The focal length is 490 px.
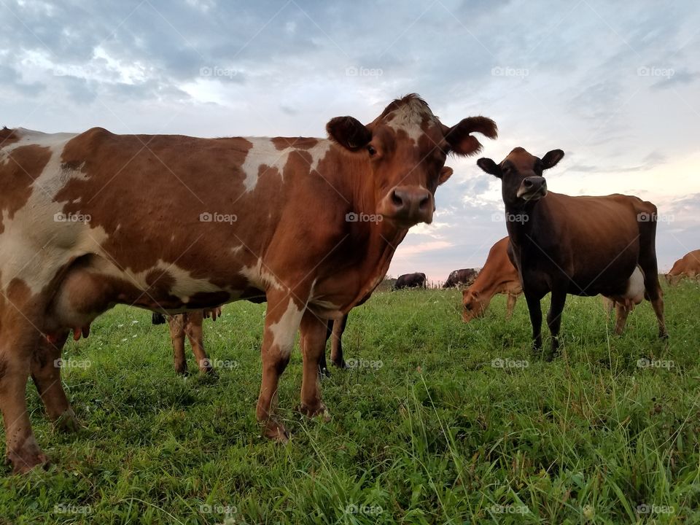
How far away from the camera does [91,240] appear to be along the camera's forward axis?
4.10 m

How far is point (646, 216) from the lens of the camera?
9133mm

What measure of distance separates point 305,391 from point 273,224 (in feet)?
5.43

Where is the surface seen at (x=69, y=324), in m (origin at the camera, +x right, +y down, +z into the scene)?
(-2.45, 0.54, 4.31)

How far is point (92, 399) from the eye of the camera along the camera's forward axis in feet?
17.2

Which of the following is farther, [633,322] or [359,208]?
[633,322]

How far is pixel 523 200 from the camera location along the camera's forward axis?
6.85m

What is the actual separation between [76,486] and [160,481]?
58 centimetres

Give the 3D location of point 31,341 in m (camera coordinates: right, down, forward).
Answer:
(-2.58, 0.64, 3.99)

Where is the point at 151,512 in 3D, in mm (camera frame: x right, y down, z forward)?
(-1165, 1468, 2893)

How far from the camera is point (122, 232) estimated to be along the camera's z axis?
161 inches

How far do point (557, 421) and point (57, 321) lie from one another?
4.11 m

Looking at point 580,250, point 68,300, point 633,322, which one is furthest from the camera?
point 633,322

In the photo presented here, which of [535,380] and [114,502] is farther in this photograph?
[535,380]

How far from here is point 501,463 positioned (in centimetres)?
287

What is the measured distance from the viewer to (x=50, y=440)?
4262mm

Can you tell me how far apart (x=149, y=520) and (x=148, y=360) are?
4545 millimetres

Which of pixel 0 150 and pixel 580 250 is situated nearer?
pixel 0 150

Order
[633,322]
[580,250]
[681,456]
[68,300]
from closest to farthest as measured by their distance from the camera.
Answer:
[681,456]
[68,300]
[580,250]
[633,322]

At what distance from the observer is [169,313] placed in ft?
15.3

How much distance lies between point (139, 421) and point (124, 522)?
1.79 meters

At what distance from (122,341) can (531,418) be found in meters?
6.97

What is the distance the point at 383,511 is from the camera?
93.9 inches
